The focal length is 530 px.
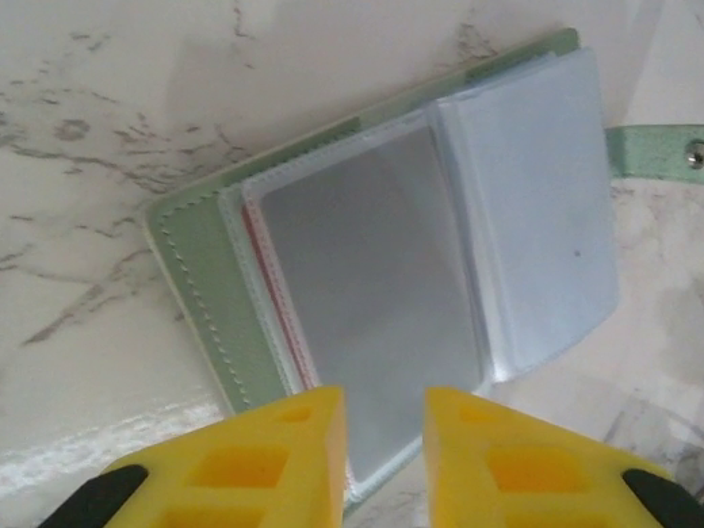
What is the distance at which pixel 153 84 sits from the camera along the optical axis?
4.28 inches

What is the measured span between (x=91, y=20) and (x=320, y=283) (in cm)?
7.5

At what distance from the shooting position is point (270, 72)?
0.122m

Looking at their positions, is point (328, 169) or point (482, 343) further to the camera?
point (482, 343)

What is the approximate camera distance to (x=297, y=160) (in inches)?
4.99

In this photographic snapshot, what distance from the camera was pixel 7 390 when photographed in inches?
4.07

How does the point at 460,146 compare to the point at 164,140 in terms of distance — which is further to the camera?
the point at 460,146

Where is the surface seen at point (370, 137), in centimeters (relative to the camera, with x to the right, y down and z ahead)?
(0.5, -3.3, 13.7)

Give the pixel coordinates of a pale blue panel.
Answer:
(538, 225)

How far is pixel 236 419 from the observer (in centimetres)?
7.8

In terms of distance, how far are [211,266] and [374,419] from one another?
0.066 m

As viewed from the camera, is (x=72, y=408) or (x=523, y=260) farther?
(x=523, y=260)

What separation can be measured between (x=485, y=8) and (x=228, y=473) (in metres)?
0.148

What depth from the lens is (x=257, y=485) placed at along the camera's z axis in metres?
0.073

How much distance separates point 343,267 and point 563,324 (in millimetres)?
93

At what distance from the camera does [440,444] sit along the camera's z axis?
7.1 cm

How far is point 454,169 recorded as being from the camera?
0.505 ft

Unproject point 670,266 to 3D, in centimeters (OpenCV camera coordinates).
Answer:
(16.4, 0.1, 26.3)
